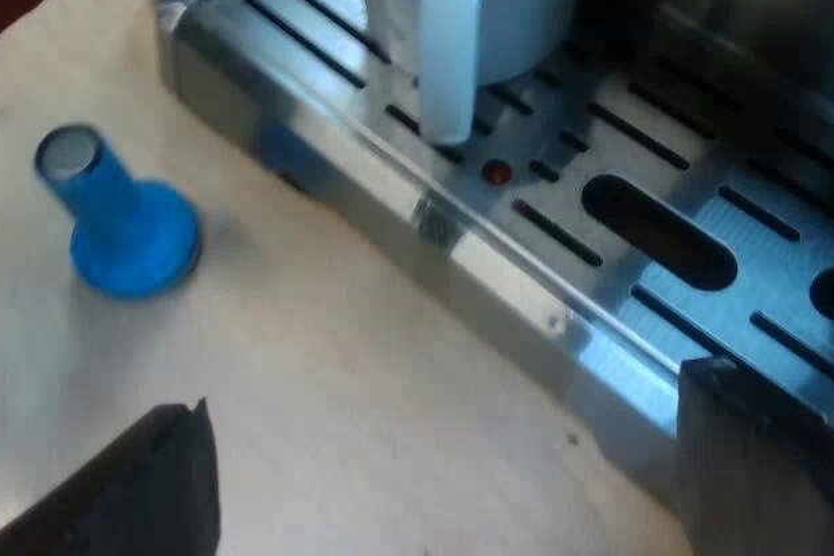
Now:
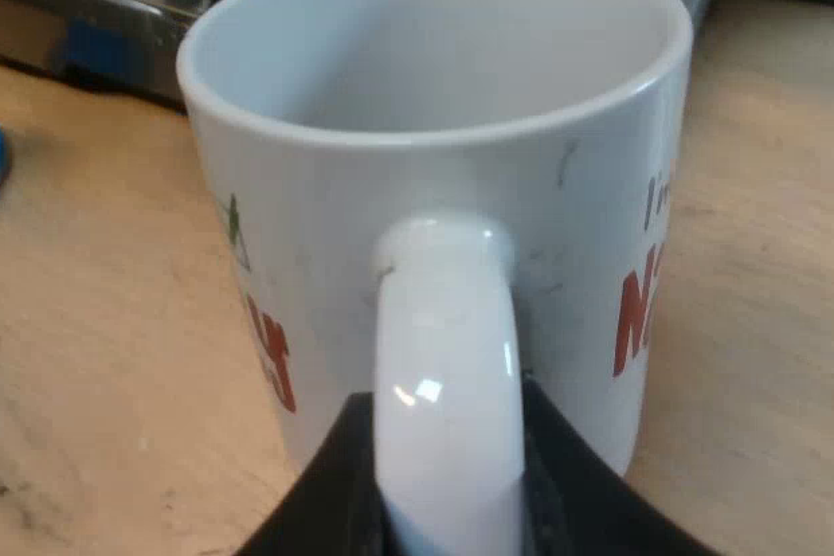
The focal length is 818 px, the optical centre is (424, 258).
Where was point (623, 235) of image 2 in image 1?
out of view
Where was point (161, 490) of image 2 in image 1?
out of view
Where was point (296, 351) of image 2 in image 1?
out of view
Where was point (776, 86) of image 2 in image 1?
out of view
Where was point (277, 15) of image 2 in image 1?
out of view
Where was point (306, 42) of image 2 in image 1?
out of view
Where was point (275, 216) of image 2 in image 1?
out of view
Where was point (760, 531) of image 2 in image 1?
out of view
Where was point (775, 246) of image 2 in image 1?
out of view
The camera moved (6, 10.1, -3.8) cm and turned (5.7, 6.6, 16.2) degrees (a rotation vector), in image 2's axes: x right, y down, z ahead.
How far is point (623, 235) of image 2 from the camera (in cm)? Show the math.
Match in image 1: out of view, so can't triangulate
Depth by eye ≈ 13.0 cm
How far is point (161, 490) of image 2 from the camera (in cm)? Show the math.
Match in image 1: out of view, so can't triangulate
Depth by eye ≈ 28.8 cm
